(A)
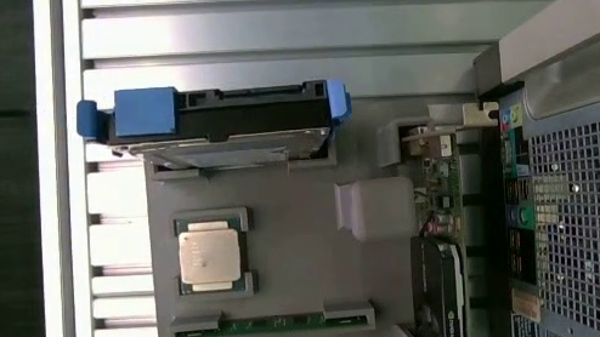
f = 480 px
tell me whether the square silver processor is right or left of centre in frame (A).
left

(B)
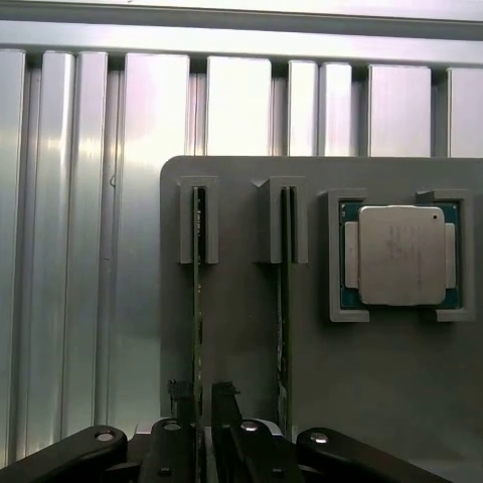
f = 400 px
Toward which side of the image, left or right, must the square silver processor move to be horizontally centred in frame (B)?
left

